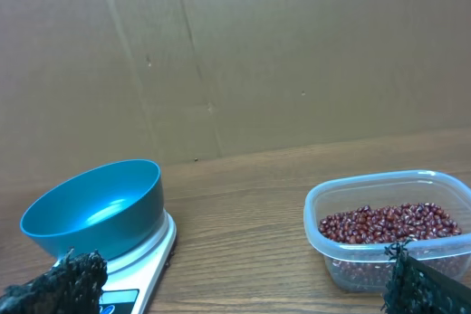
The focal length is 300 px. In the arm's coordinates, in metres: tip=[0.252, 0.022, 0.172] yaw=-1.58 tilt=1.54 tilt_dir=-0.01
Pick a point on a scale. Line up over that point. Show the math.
Scale: pixel (137, 268)
Where the gripper would land: below the image
Error right in the image ≈ -0.167 m
Error up in the image ≈ 0.182 m
Image right, in the arm's axes = (cos(yaw), sin(yaw)) = (cos(-1.58), sin(-1.58)) = (-0.009, -1.000)
Image up, in the arm's axes = (-sin(yaw), cos(yaw)) = (1.000, -0.009)
Move = error right × image right + error up × image up = -0.167 × (-0.009, -1.000) + 0.182 × (1.000, -0.009) = (0.184, 0.165) m
New position = tip + move = (0.252, 0.022) + (0.184, 0.165) = (0.436, 0.187) m
Length of the move = √(0.184² + 0.165²) = 0.247 m
Lined up before the move (within 0.02 m)? 0.247 ≥ 0.02, so no
